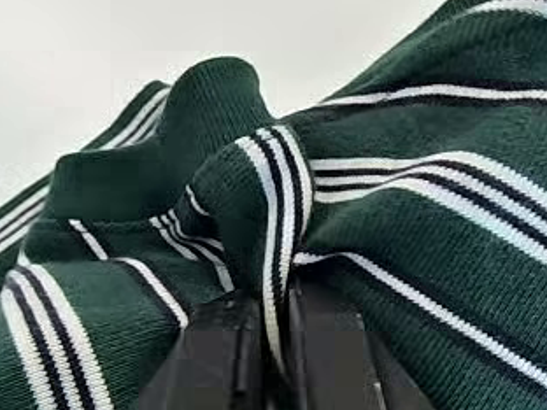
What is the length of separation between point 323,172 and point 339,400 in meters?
0.053

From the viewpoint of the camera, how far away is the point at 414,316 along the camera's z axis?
0.085 metres

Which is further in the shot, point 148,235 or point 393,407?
point 148,235

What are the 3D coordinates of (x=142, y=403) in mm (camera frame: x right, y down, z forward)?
(-16, 24, 62)

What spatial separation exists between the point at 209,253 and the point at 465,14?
0.065m

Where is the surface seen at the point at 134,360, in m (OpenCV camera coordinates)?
(-0.022, 0.025, 0.081)

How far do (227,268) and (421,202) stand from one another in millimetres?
39

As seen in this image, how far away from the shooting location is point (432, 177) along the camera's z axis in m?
0.088

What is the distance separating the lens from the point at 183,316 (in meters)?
0.088

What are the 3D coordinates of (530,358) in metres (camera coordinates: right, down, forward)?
(0.039, 0.023, 0.081)

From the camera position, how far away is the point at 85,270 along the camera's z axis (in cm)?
9.7

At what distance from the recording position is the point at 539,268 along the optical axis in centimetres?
8.3

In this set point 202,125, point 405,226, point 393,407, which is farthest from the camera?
point 202,125

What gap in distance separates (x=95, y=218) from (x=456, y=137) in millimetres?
77

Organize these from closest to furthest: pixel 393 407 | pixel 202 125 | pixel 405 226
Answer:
1. pixel 393 407
2. pixel 405 226
3. pixel 202 125

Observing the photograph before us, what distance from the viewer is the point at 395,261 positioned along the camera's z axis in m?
0.086

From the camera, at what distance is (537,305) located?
0.082 metres

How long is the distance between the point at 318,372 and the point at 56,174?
84mm

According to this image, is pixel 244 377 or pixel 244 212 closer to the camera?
pixel 244 377

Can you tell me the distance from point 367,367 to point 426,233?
1.06 inches

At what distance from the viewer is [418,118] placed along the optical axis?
0.104m

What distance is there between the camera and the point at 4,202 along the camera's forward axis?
16.3cm
